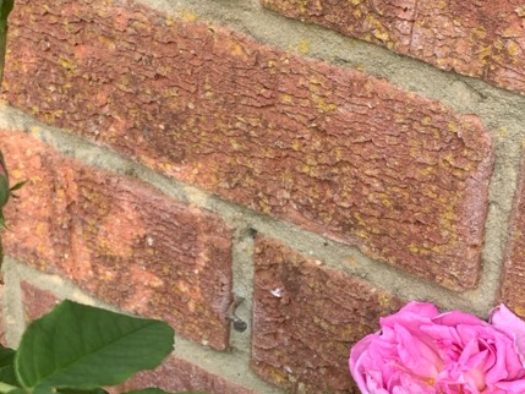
<question>Estimate how far from the lens the red brick at (261, 125) is. Tell me briefly.</question>
<answer>In this image, the depth of the red brick at (261, 125) is roughly 65.7 centimeters.</answer>
<question>Estimate how far from the lens point (446, 47) is. Tell me briefly.</question>
<answer>In this image, the depth of point (446, 47) is roughly 59.6 centimeters.</answer>
<question>Estimate how far from the lens the pink rose flower at (454, 386) is. Tell me briefly.</question>
<answer>In this image, the depth of the pink rose flower at (454, 386) is roughly 61.6 centimeters.</answer>
<question>Estimate how far from the lens point (306, 359) is. Tell me briefly.</question>
<answer>In this image, the depth of point (306, 359) is roughly 70.9 centimeters.</answer>
